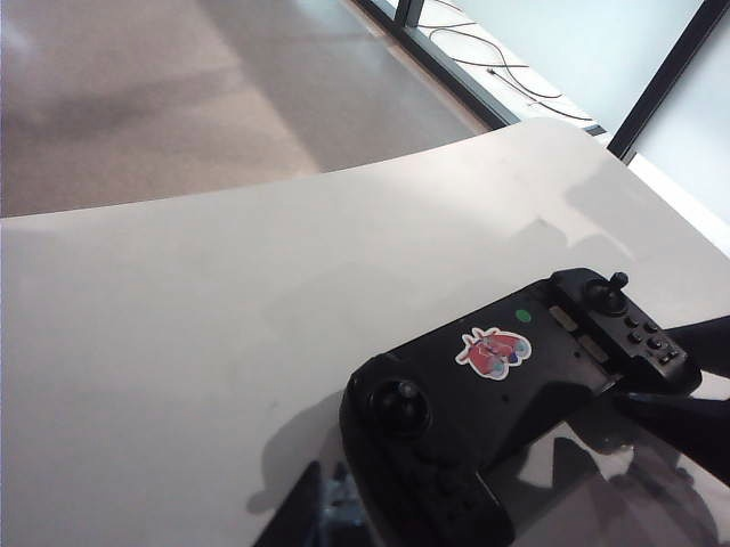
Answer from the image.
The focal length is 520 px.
<question>Compute the depth of the point at column 142, row 467 in camera coordinates. Round it.</question>
<answer>Around 0.26m.</answer>
<question>Does the gap between the lens and the point at column 45, row 315 exceed 0.6m? (yes/no)</question>
<answer>No.</answer>
<question>depth of the point at column 698, row 173
Round it.</question>
<answer>Around 0.96m.</answer>
<question>Tell me the distance between the point at column 698, row 173 and the point at column 625, row 109. Round it.</question>
<answer>Around 0.31m.</answer>
